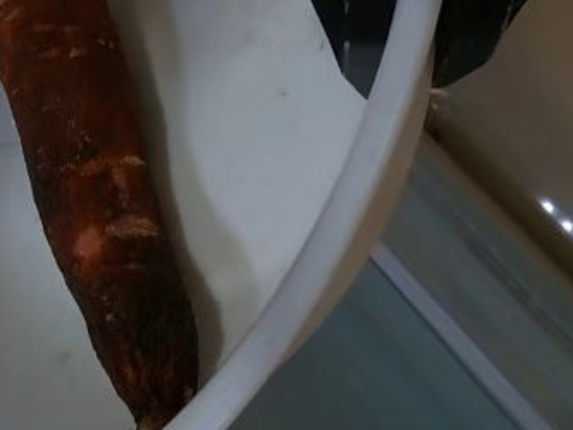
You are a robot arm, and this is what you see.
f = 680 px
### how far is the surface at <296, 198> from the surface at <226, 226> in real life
1.8 centimeters

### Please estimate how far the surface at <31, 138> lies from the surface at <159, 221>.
3.2 centimeters

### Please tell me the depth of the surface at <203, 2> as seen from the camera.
14.5 centimeters

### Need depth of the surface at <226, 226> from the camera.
13.0 centimeters

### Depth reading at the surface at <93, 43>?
14.1 centimeters

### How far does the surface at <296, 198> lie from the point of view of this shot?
12.0 centimeters

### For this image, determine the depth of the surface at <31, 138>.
13.7 centimeters

